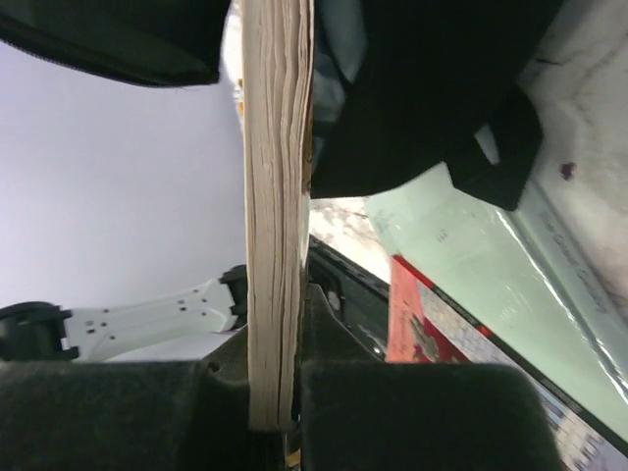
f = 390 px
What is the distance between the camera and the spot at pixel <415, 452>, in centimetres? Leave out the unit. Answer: 2.9
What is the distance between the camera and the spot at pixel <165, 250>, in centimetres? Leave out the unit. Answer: 79.8
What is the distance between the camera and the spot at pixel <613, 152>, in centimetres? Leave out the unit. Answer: 16.1
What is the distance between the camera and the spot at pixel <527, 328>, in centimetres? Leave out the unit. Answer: 20.8
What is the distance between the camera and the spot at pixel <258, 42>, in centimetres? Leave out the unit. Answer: 7.1
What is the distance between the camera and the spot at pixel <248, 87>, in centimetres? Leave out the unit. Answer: 7.1
